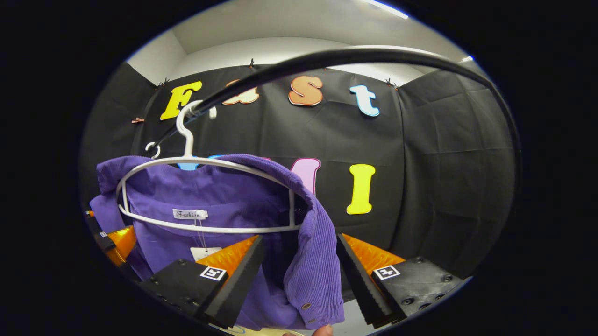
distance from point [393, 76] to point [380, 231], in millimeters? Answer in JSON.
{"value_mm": 1518}
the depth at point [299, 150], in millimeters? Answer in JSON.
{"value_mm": 708}
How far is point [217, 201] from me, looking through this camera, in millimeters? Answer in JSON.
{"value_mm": 173}
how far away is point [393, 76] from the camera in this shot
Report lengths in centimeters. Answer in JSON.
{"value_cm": 93.4}
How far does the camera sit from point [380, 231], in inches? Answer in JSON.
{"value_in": 29.3}
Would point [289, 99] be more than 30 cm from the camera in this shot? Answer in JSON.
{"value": true}
